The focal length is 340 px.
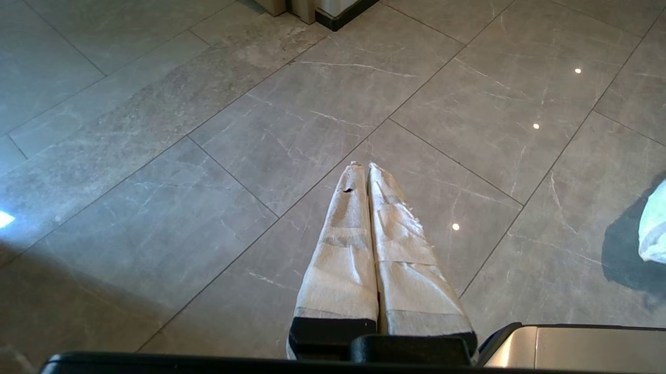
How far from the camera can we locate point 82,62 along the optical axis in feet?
3.572

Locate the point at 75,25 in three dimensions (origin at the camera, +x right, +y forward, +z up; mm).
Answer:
(-907, 1189, 594)

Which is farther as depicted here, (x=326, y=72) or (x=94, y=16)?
(x=94, y=16)

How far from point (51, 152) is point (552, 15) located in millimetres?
1630

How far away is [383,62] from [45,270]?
40.81 inches

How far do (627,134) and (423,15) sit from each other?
0.717 metres

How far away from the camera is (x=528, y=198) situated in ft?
2.662

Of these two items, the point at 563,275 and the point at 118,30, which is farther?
the point at 118,30

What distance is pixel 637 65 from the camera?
1.034 m

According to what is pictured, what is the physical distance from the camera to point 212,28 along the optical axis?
116.2 centimetres

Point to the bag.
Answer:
[654, 228]

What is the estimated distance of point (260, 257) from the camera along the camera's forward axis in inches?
29.53

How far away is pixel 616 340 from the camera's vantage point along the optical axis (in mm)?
422

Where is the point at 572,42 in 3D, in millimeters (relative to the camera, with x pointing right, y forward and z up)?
(792, 1092, 494)

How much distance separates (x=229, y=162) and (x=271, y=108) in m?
0.212

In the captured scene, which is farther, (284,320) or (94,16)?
(94,16)

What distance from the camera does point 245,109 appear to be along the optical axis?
969 mm

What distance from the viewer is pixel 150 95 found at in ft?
3.299
